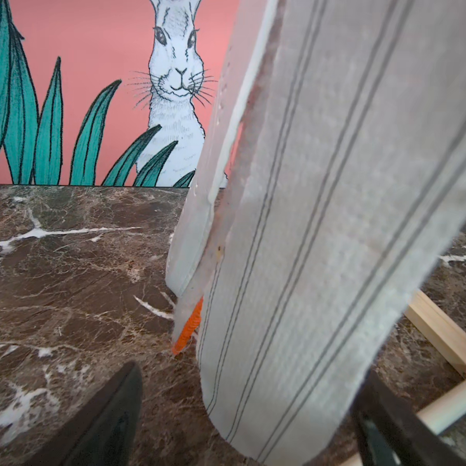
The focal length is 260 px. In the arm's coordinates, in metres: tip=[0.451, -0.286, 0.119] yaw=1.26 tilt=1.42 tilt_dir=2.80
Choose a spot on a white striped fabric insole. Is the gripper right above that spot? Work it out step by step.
White striped fabric insole: pixel (339, 201)
Going straight down, the gripper lands at: (213, 464)
Error right in the image ~ 0.009 m
Error up in the image ~ 0.001 m
Image right, in the arm's axes = (cos(yaw), sin(yaw)) = (cos(1.26), sin(1.26)) = (0.306, 0.952)
Image up, in the arm's axes = (-sin(yaw), cos(yaw)) = (-0.952, 0.306)
Move = error right * image right + error up * image up = 0.009 * (0.306, 0.952) + 0.001 * (-0.952, 0.306) = (0.002, 0.009) m
Target = tip + move = (0.451, -0.286) + (0.002, 0.009) = (0.453, -0.277) m
Distance to move = sqrt(0.002**2 + 0.009**2) = 0.009 m
Lined up (within 0.02 m)? 0.009 < 0.02, so yes
